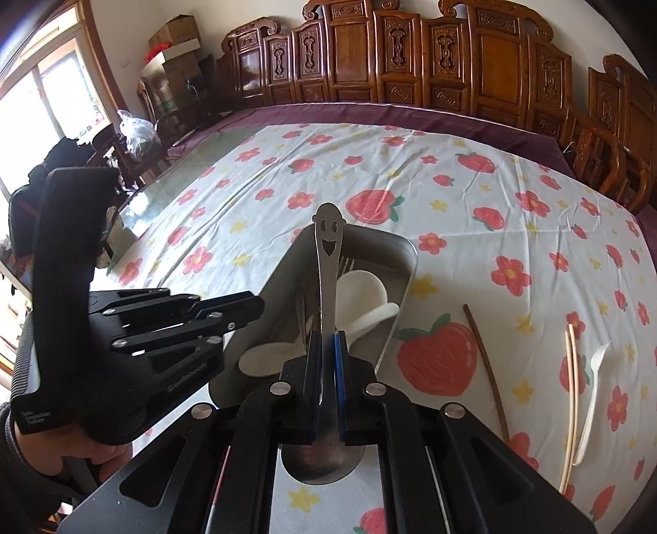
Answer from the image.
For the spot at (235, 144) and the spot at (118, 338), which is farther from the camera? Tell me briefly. The spot at (235, 144).
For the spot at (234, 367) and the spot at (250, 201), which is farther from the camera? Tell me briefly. The spot at (250, 201).
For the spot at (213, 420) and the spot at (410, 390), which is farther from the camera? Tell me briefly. The spot at (410, 390).
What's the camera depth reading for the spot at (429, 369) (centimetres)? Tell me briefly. It's roughly 20.6 cm from the lens.
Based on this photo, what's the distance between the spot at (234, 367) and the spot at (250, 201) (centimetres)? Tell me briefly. Estimated: 30.1 cm.
